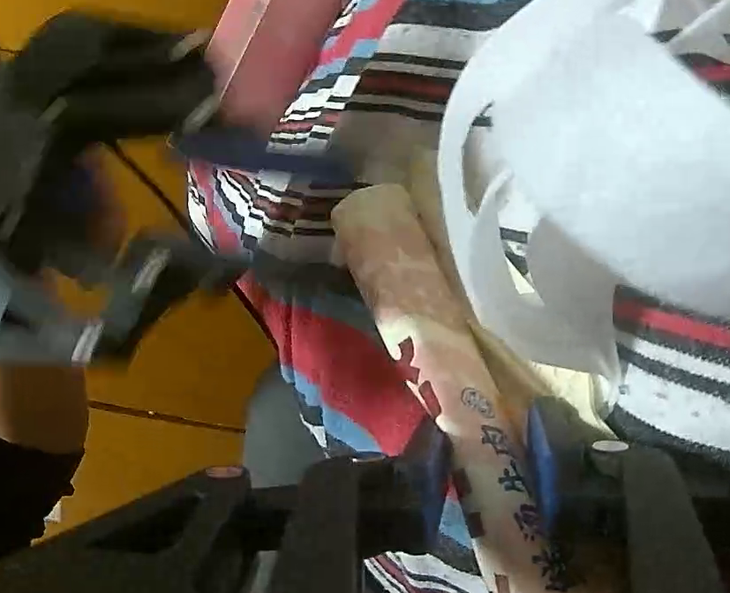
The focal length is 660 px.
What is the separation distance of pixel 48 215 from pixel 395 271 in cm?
11.2

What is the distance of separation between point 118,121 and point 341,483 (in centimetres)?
14.9

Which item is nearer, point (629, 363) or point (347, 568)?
point (347, 568)

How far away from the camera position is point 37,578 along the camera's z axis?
6.1cm

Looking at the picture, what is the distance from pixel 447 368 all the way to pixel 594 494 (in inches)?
2.46

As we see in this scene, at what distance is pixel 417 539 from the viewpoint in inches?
3.72

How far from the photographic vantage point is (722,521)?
0.252ft

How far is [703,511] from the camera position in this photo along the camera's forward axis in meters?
0.079

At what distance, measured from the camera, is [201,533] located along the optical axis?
0.074 meters

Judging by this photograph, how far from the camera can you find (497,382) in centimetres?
15.1

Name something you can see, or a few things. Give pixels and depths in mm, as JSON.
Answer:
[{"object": "rolled shopping bag", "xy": [443, 340], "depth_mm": 156}]

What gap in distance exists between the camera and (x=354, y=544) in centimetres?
7.2

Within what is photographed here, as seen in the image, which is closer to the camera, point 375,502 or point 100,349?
point 375,502

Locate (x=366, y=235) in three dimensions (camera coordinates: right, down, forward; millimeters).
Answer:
(0, -17, 186)

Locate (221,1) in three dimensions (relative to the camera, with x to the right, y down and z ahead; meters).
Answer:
(-0.355, -0.664, 1.378)

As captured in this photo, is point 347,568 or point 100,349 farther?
point 100,349

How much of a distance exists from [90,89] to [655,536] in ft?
0.646

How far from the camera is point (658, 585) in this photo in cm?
5.7
